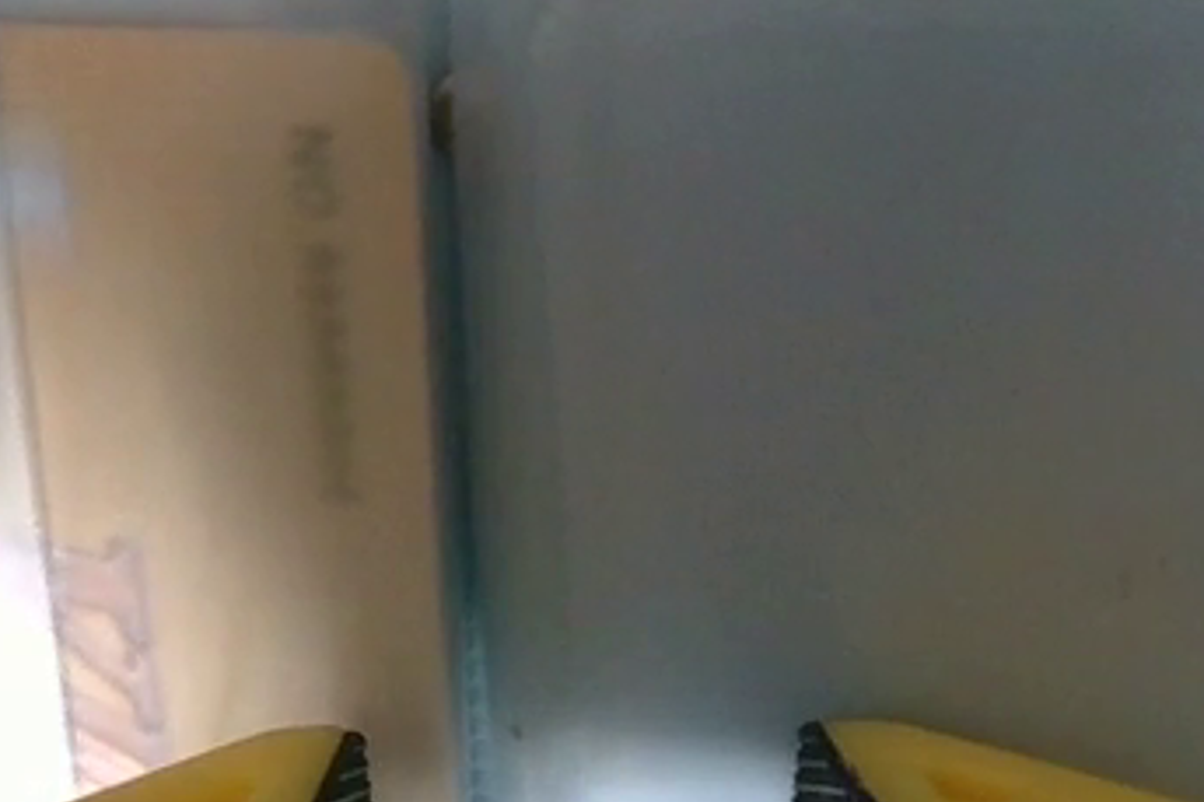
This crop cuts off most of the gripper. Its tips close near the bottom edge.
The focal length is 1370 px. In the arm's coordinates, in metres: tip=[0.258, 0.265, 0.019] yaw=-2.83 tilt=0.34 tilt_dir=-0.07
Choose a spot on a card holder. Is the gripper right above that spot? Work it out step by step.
Card holder: at (1111, 351)
Spot straight below the gripper: (591, 782)
Error right in the image ≈ 0.030 m
Error up in the image ≈ 0.034 m
Image right, in the arm's axes = (cos(yaw), sin(yaw)) = (cos(-2.83), sin(-2.83)) = (-0.952, -0.307)
Image up, in the arm's axes = (-sin(yaw), cos(yaw)) = (0.307, -0.952)
Move = error right · image right + error up · image up = 0.030 · (-0.952, -0.307) + 0.034 · (0.307, -0.952) = (-0.018, -0.042) m
New position = tip + move = (0.258, 0.265) + (-0.018, -0.042) = (0.240, 0.223) m
Distance to move = √((-0.018)² + (-0.042)²) = 0.046 m
Lined up (within 0.02 m)? 0.046 ≥ 0.02, so no
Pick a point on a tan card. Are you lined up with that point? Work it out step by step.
Tan card: at (218, 201)
Spot straight below the gripper: (591, 782)
Error right in the image ≈ -0.021 m
Error up in the image ≈ 0.042 m
Image right, in the arm's axes = (cos(yaw), sin(yaw)) = (cos(-2.83), sin(-2.83)) = (-0.952, -0.307)
Image up, in the arm's axes = (-sin(yaw), cos(yaw)) = (0.307, -0.952)
Move = error right · image right + error up · image up = -0.021 · (-0.952, -0.307) + 0.042 · (0.307, -0.952) = (0.033, -0.034) m
New position = tip + move = (0.258, 0.265) + (0.033, -0.034) = (0.291, 0.231) m
Distance to move = √(0.033² + (-0.034)²) = 0.047 m
Lined up (within 0.02 m)? 0.047 ≥ 0.02, so no
